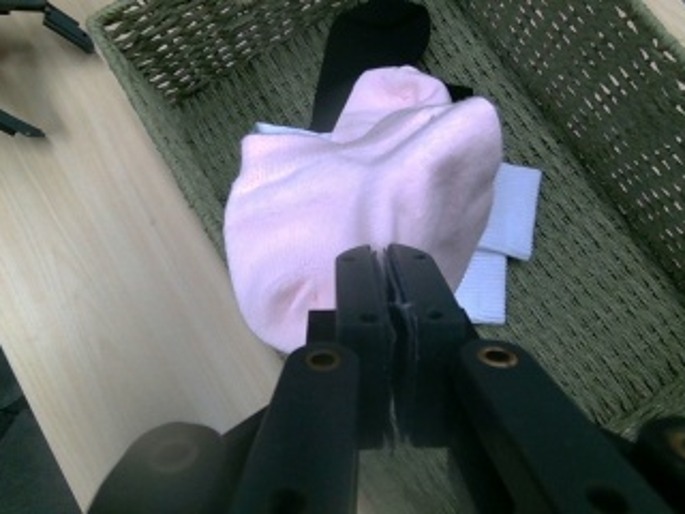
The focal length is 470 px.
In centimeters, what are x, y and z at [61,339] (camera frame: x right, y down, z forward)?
(-21.7, 6.4, 35.5)

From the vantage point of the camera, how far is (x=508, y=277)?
13.32 inches

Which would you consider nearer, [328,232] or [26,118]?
[328,232]

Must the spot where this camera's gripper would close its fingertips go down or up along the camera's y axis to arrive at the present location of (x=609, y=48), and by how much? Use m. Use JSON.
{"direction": "up", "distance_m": 0.131}

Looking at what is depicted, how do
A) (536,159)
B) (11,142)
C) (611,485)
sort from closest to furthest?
(611,485) < (536,159) < (11,142)

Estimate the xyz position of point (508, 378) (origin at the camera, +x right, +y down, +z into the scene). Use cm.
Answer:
(2.4, 1.7, 6.6)

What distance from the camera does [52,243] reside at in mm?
368

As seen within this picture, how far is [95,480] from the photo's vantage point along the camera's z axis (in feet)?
1.11

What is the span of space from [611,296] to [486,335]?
9.3 centimetres

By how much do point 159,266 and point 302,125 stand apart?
0.514 feet

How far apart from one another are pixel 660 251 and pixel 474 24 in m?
0.22

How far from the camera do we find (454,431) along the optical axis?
0.08 m

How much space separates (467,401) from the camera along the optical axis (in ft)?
0.23

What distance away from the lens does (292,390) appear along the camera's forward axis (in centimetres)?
6.4

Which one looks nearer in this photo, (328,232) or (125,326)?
(328,232)

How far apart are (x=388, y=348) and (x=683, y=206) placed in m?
0.30

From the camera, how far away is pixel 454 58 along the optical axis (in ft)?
1.20

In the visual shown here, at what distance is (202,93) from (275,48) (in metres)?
0.07

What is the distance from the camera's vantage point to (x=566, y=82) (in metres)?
0.32

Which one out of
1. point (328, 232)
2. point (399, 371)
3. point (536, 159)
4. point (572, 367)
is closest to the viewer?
point (399, 371)

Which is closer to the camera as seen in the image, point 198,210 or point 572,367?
point 198,210

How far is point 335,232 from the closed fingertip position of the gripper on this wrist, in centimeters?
3.1

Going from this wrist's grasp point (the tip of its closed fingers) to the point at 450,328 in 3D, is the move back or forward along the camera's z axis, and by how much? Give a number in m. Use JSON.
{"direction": "back", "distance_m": 0.034}

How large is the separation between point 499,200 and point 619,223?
9.1cm

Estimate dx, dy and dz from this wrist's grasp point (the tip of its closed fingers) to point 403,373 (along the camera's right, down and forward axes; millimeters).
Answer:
(3, 15, -27)

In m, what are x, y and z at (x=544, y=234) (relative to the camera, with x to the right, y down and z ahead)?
(0.148, -0.016, 0.342)

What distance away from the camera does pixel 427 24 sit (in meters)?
0.35
